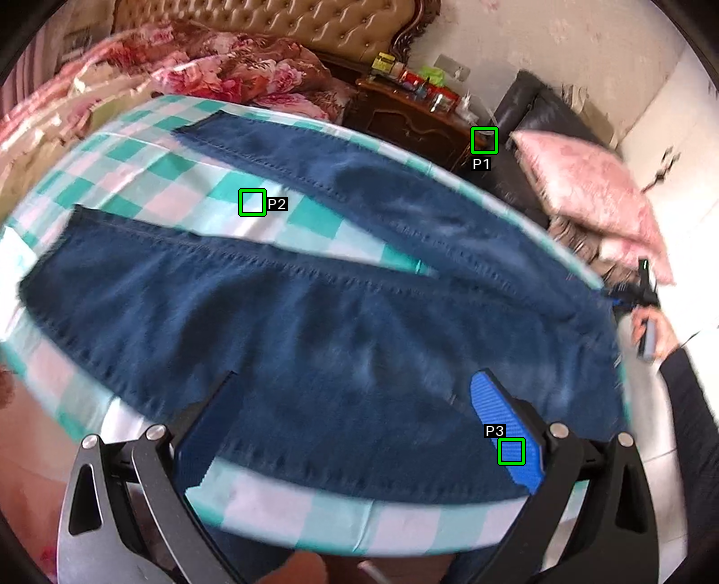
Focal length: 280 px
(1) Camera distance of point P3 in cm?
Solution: 7.1 centimetres.
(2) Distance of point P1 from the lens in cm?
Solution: 91.2 centimetres.
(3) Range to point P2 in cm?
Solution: 28.4 centimetres.
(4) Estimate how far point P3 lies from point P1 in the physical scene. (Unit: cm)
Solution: 117.7 centimetres.
